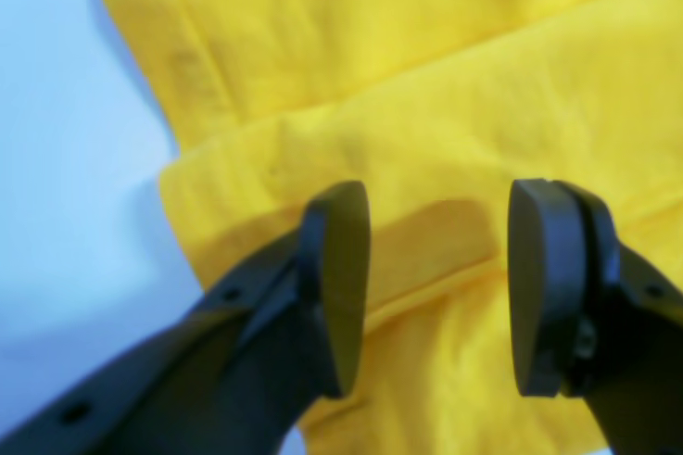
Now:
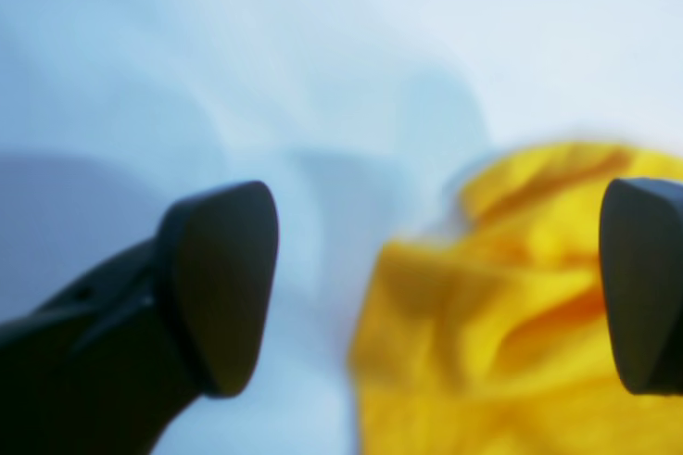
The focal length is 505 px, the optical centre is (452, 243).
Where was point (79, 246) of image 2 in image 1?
out of view
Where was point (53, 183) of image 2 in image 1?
out of view
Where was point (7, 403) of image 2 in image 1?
on the gripper
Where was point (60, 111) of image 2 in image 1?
out of view
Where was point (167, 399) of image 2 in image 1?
on the gripper
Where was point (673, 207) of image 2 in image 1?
on the gripper
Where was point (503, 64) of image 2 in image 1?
out of view
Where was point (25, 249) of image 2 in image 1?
out of view
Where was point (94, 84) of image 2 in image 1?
out of view
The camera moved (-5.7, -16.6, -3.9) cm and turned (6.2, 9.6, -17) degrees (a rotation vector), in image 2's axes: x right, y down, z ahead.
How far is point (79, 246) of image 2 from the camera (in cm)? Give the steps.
Match in image 1: out of view, so can't triangulate
Depth by eye ≈ 18.0 cm
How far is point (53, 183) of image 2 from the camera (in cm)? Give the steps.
Match in image 1: out of view, so can't triangulate
Depth by eye ≈ 17.9 cm
